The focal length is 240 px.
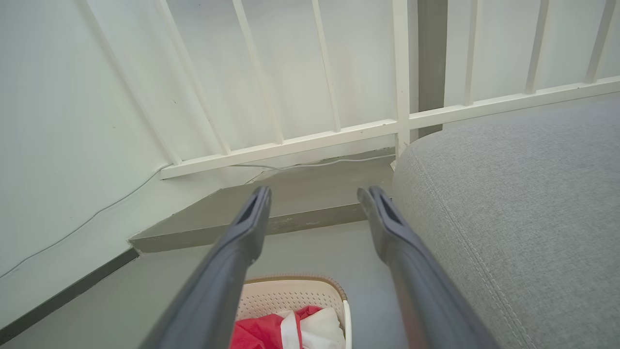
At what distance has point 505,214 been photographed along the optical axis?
25.1cm

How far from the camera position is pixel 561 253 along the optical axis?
0.195 meters

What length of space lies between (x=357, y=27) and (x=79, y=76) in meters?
0.890

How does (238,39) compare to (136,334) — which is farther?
(238,39)

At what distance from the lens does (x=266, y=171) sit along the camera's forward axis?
3.477 ft

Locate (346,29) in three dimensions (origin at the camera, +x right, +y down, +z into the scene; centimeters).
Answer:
(13.3, -51.7, 84.1)

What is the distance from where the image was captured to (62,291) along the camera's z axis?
0.741 meters

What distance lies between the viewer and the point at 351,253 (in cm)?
66.7

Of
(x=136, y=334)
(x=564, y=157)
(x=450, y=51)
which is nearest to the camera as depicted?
(x=564, y=157)

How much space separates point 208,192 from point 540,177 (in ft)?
3.345

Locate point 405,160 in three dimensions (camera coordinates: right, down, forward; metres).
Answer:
(0.189, -0.025, 0.462)

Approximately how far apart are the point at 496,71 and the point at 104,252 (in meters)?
1.525

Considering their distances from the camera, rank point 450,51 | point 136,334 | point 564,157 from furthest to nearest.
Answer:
point 450,51
point 136,334
point 564,157

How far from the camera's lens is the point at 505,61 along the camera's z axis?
794mm

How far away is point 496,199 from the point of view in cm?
27.3

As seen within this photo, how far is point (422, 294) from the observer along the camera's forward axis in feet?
0.202

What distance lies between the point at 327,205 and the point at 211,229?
0.403 metres

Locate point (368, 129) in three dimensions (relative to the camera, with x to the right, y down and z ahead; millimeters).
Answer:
(189, -141, 752)

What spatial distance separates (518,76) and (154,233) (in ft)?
4.669

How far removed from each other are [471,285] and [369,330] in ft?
1.108

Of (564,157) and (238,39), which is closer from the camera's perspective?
(564,157)

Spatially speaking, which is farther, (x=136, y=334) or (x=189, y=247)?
(x=189, y=247)

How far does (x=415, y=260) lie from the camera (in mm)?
71
